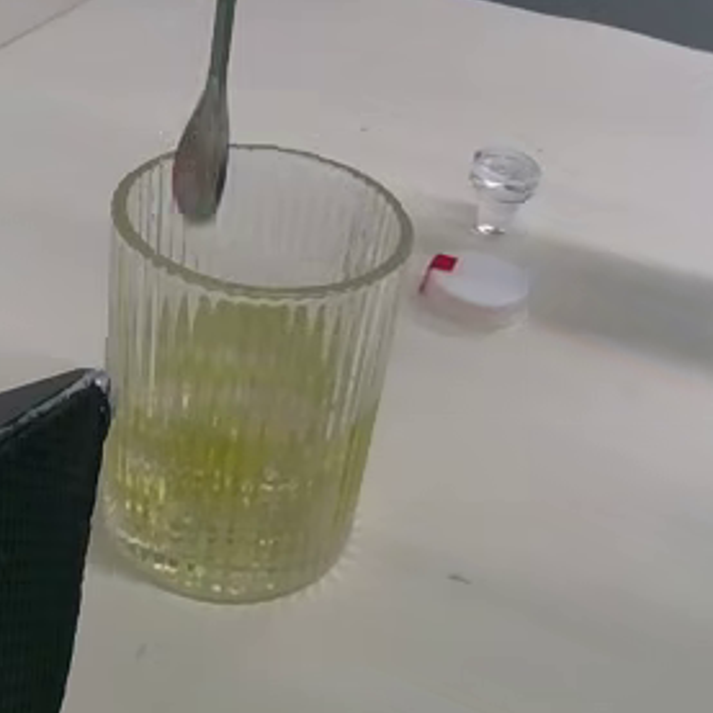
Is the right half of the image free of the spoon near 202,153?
yes

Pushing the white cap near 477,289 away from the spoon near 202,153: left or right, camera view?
right

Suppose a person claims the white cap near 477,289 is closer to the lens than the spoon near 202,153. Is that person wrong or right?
wrong

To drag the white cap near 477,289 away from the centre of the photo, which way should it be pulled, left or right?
right

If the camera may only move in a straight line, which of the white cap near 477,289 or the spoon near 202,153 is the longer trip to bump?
the white cap

